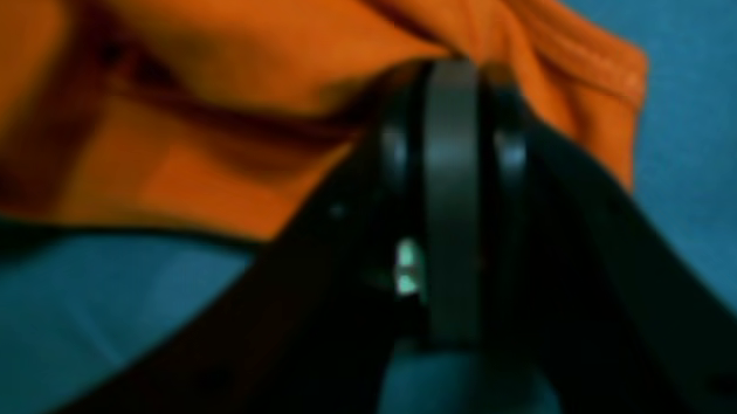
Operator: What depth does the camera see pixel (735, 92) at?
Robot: 10.1 centimetres.
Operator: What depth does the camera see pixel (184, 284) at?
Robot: 15.0 centimetres.
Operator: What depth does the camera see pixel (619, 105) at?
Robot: 11.0 centimetres.
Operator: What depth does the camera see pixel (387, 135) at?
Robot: 9.4 centimetres.
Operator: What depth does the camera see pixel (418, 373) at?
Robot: 11.8 centimetres.
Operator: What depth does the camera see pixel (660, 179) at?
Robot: 10.8 centimetres.
